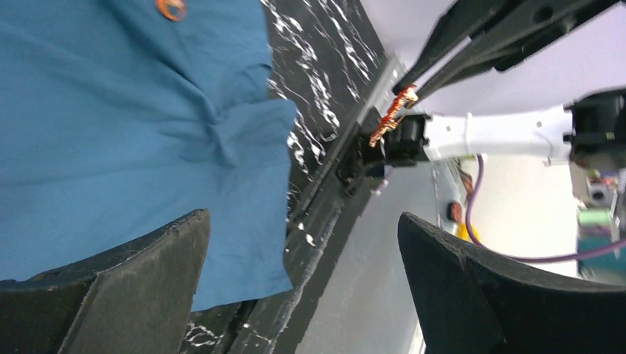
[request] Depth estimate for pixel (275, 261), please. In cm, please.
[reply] 48.1
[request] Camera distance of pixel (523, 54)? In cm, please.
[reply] 20.7
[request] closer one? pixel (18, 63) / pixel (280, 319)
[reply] pixel (18, 63)
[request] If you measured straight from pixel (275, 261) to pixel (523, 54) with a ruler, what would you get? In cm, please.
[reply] 39.2
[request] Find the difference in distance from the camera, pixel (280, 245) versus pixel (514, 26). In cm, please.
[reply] 31.8
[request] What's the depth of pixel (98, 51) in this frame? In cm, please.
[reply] 32.1
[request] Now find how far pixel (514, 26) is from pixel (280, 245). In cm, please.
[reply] 39.9
